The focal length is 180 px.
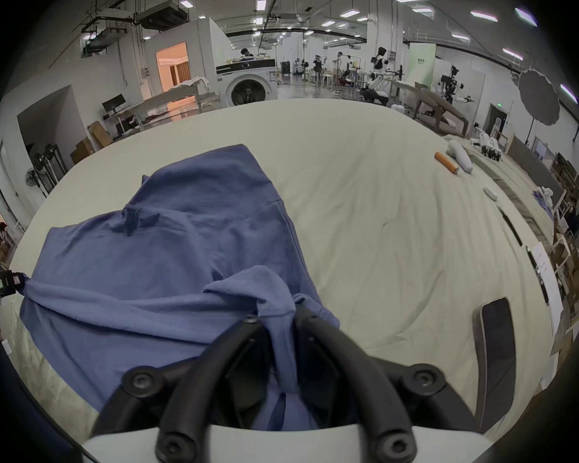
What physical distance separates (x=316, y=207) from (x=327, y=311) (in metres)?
0.123

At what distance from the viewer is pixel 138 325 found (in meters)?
0.146

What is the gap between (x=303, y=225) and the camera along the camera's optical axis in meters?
0.203

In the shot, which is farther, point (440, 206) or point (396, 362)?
point (440, 206)

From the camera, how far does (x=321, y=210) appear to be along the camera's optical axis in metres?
0.217

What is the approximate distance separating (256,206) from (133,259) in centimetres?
21.5

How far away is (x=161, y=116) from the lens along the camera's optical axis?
4004 mm

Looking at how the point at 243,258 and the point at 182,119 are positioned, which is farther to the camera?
the point at 182,119

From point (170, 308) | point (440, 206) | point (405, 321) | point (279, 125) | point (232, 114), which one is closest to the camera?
point (405, 321)

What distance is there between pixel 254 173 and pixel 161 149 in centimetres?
38.7

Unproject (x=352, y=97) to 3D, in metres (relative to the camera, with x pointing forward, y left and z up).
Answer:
(3.999, -1.782, 3.730)

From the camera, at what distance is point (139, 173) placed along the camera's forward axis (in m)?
0.315

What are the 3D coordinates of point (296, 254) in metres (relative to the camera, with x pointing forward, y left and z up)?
(0.192, -0.007, -0.024)

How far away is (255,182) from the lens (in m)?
0.223

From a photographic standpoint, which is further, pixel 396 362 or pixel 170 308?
pixel 170 308

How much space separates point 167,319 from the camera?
0.162 meters

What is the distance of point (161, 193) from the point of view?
0.802ft

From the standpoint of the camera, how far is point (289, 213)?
0.701 ft

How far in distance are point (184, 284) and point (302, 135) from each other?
0.367m

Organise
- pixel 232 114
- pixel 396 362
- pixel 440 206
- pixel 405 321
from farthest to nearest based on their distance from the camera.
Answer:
pixel 232 114 > pixel 440 206 > pixel 405 321 > pixel 396 362

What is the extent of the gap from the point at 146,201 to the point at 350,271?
0.302 metres

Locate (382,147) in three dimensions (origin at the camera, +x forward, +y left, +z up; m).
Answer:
(0.343, -0.206, 0.184)

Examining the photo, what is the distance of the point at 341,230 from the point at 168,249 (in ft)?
0.755
